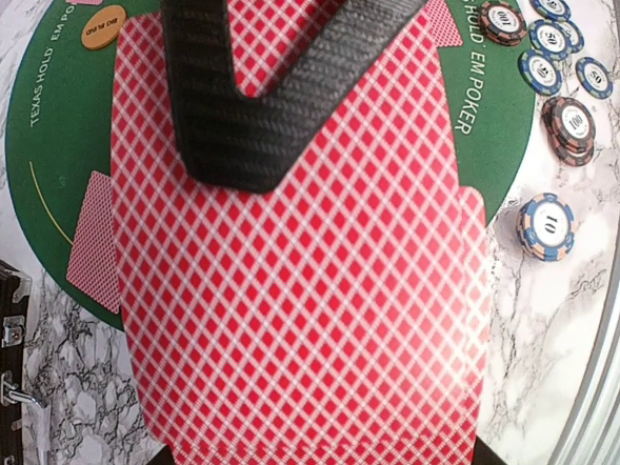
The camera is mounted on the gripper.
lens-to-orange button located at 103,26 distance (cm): 25.0
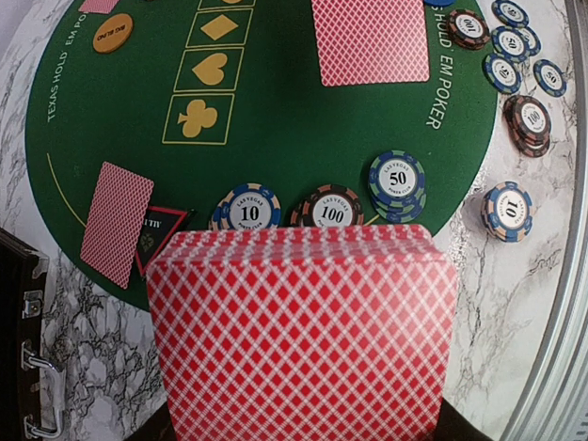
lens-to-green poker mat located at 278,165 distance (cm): 22.5
